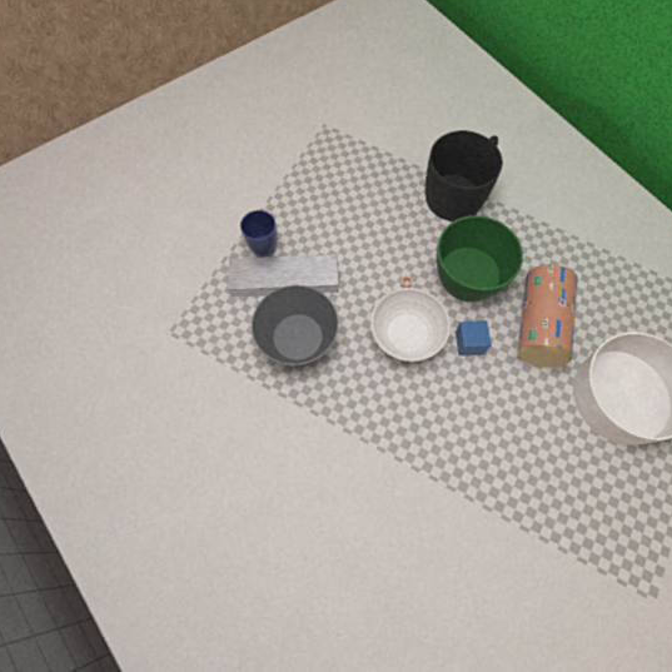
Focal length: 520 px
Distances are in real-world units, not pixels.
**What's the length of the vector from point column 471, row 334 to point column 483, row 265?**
12.6 centimetres.

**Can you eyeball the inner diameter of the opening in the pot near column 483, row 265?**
10.6 centimetres.

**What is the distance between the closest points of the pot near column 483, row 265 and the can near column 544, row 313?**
1.8 centimetres.

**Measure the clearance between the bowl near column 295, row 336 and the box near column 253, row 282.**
2.2 centimetres.

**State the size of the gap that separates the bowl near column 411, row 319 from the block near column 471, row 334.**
1.4 centimetres.

